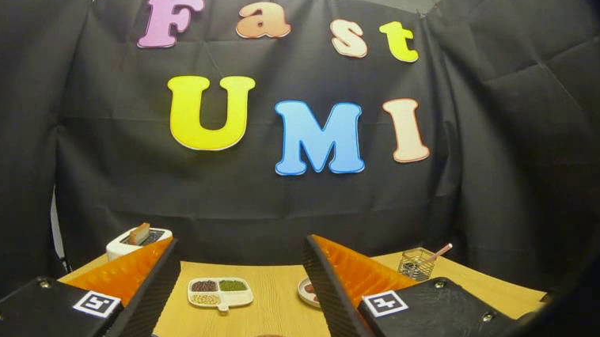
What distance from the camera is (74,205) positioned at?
62.4 centimetres

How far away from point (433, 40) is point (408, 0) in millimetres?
1246

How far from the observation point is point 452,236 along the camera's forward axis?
0.944 meters

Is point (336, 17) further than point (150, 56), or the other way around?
point (336, 17)

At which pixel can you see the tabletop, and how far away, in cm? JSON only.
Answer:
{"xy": [277, 319], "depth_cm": 45.1}

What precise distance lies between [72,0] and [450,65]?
173.9 centimetres

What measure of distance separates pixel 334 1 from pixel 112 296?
54.31 inches

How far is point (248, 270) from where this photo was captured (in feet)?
2.235

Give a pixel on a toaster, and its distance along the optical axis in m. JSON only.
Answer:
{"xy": [137, 241], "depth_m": 0.452}

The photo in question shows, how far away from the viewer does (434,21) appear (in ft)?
3.316

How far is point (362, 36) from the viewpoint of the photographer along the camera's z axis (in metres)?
0.996

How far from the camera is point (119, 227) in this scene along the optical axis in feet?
2.228

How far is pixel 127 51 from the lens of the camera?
72.1 cm

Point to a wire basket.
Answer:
(418, 263)

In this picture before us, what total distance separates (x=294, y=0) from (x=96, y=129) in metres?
1.050

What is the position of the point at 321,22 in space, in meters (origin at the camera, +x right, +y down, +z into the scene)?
(0.127, -0.710, 0.957)

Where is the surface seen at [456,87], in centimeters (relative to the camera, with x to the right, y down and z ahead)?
(71.9, -37.0, 95.1)

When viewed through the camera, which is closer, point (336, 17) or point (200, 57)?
point (200, 57)

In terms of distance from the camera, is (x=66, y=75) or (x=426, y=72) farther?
(x=426, y=72)

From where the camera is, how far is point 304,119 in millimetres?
880
